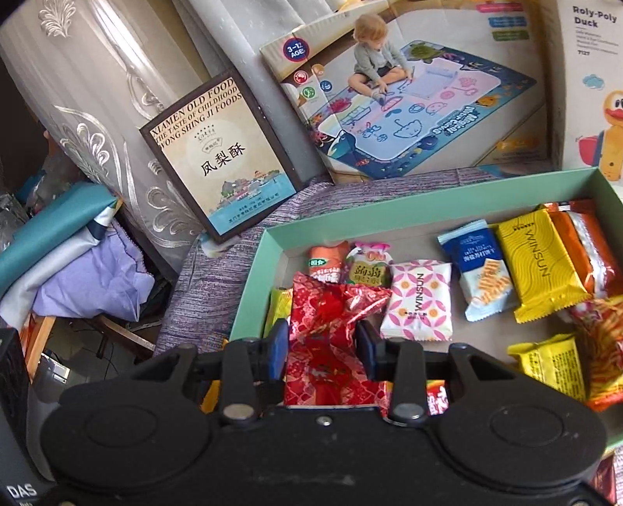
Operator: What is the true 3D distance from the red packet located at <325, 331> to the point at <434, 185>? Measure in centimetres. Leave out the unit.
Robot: 27.1
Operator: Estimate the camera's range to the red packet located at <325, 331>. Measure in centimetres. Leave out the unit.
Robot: 13.5
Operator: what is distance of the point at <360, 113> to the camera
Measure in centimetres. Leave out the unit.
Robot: 31.5
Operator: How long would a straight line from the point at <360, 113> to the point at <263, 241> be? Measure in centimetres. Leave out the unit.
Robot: 19.0
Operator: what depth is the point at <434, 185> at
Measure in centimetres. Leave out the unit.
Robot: 33.3
